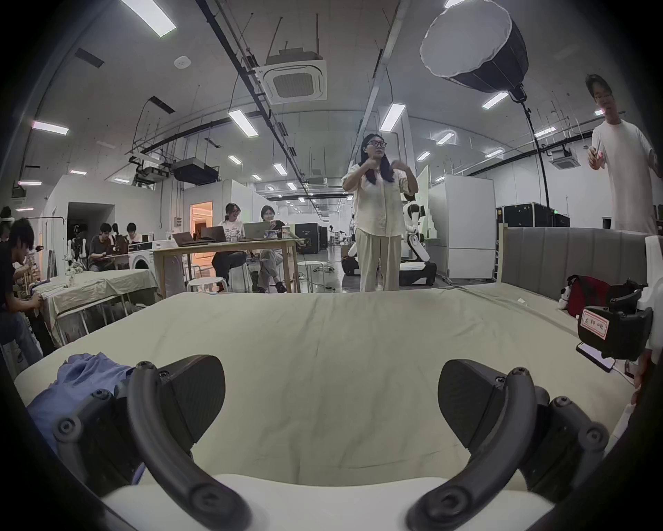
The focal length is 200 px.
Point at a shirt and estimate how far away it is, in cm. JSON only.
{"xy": [378, 205], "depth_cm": 139.3}
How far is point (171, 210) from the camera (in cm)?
523.1
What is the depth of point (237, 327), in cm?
56.0
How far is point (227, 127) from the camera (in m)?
4.701
